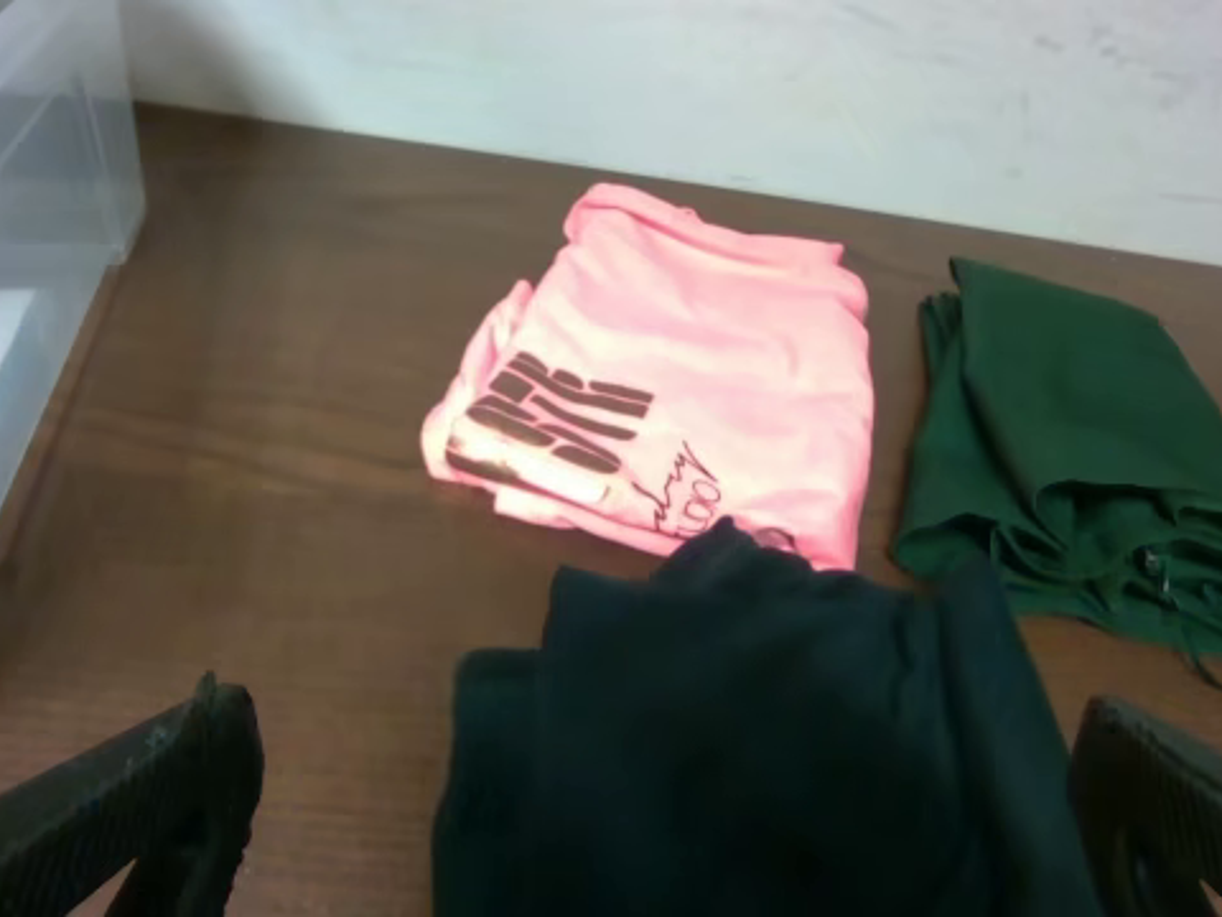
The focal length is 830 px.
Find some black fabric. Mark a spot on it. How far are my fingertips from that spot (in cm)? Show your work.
Where the fingertips would meet: at (660, 758), depth ≈ 9.5 cm
Black fabric: at (762, 747), depth ≈ 24.2 cm
Ahead = object depth − fingertip depth = 24.2 − 9.5 = 14.7 cm
Right of the fingertips ≈ 3.0 cm
Down from the fingertips ≈ 5.1 cm
Distance = √(ahead² + right² + down²) = √(14.7² + 3.0² + 5.1²) = 15.8 cm
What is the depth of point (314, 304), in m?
0.411
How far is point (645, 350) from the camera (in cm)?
38.3
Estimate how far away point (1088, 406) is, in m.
0.385
